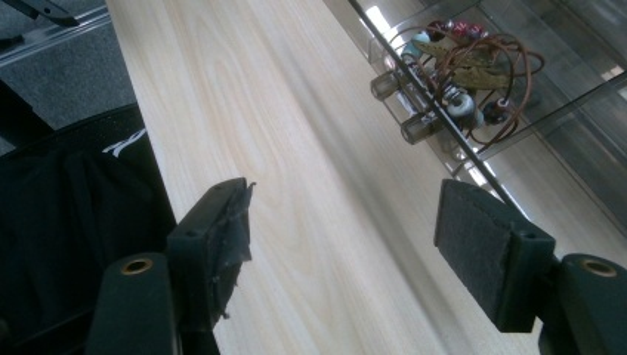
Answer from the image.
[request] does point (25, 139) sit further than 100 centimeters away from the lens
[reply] Nope
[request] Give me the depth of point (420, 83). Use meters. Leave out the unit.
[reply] 0.130
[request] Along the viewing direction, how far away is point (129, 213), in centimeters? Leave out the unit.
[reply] 28.2
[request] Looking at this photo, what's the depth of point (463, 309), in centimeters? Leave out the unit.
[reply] 17.9
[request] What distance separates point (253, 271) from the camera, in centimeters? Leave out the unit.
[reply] 19.3
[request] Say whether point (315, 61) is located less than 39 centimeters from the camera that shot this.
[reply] Yep
